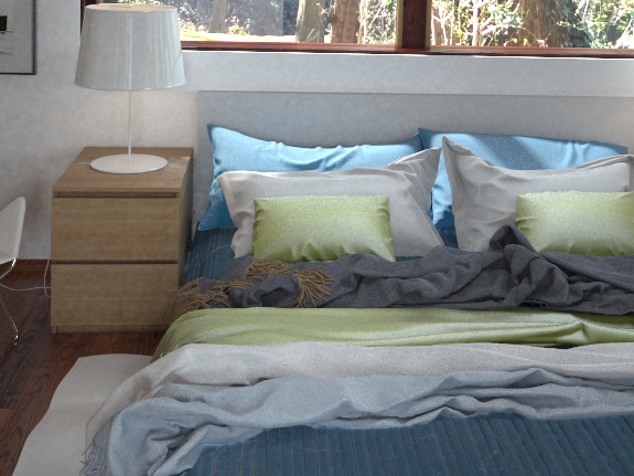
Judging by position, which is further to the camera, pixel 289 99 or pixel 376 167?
pixel 289 99

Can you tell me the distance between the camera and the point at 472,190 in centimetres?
351

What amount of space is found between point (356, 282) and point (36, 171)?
1702 millimetres

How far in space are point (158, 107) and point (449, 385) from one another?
2.01 meters

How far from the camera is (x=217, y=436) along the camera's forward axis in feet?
7.18

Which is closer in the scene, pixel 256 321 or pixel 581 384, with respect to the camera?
pixel 581 384

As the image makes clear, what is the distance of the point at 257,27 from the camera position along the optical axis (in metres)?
3.96

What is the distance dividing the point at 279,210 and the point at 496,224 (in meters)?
0.76

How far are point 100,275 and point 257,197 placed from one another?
587 mm

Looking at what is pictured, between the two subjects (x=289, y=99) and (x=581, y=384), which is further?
(x=289, y=99)

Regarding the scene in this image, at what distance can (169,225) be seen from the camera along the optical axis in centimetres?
340

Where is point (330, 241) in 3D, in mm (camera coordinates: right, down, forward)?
(43, 7, 3205)

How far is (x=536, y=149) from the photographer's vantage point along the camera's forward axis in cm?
384

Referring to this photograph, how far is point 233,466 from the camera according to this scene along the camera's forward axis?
2156 millimetres

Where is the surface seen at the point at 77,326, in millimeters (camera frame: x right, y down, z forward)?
(-820, 286, 3519)

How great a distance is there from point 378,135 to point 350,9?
54 centimetres

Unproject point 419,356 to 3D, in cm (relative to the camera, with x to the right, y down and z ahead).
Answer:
(25, 28, 249)

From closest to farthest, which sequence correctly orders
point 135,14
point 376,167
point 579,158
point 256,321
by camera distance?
point 256,321 → point 135,14 → point 376,167 → point 579,158

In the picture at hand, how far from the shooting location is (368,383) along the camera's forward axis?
2.37 m

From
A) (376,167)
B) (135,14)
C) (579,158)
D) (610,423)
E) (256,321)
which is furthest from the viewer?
(579,158)

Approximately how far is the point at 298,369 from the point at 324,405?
0.59 feet

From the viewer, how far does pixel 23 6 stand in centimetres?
372

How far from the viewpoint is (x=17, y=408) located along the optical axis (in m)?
3.03
